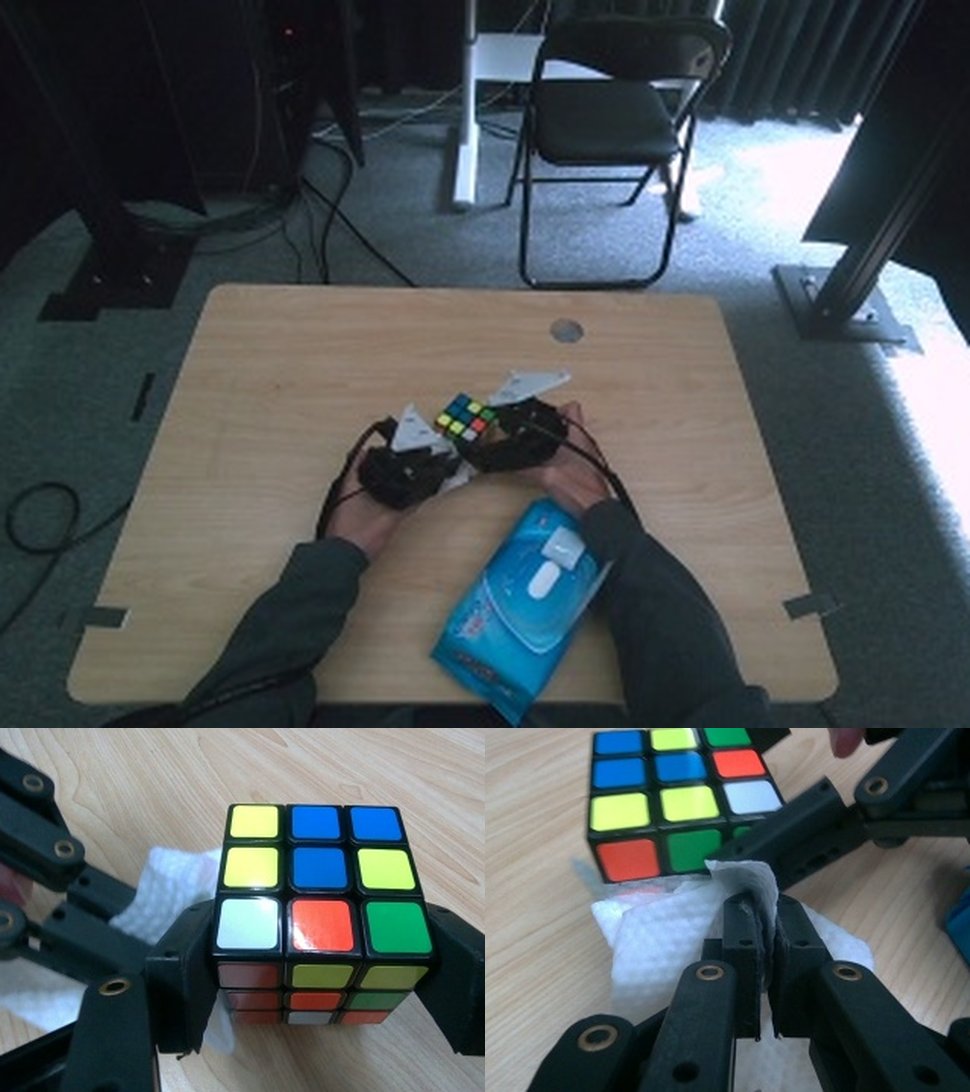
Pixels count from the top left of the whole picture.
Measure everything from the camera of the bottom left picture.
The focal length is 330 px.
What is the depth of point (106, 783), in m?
0.242
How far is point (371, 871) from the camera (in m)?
0.083
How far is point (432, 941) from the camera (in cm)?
7.3
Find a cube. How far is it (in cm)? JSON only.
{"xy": [317, 871], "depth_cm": 8.2}
